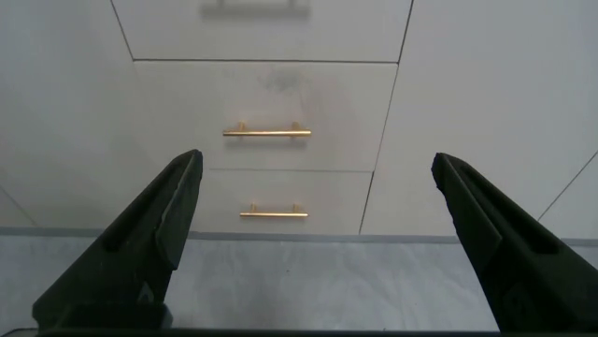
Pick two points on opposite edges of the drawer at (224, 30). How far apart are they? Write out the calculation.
True size ≈ 40.2 cm
Edges: (123, 30), (404, 30)
Size in the image = 404 - 123 = 281 px
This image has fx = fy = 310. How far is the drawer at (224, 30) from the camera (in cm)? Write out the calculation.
Depth = focal length · true size / size in the image = 310 · 40.2 / 281 = 44.3 cm
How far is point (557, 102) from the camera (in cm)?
51.6
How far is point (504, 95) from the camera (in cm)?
50.9
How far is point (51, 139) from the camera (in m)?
0.582
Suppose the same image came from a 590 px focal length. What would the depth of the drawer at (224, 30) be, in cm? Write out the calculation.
Depth = focal length · true size / size in the image = 590 · 40.2 / 281 = 84.4 cm
